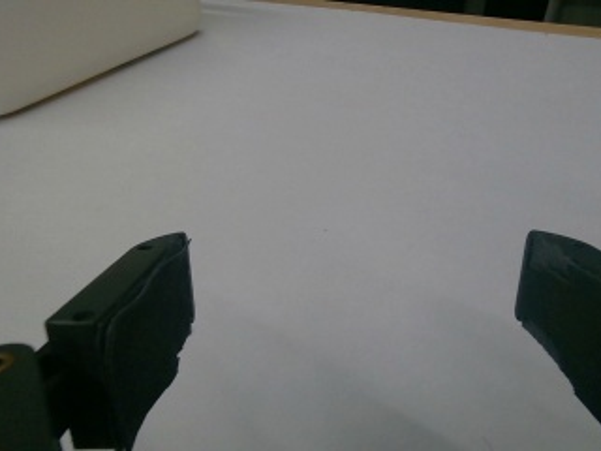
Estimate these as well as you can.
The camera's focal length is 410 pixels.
distance between the surface at (151, 254) and the surface at (404, 419) = 90 millimetres
distance between the surface at (404, 61) and the surface at (316, 151) = 147 millimetres
distance between the surface at (254, 373) and the surface at (190, 91) = 247 millimetres
sensor-to-surface at (316, 151) distance = 238 millimetres
foreground pick, the surface at (404, 419) vs the surface at (404, 61) = The surface at (404, 419)
measured depth of the surface at (151, 254) = 83 millimetres
the surface at (254, 373) range from camera = 139 millimetres
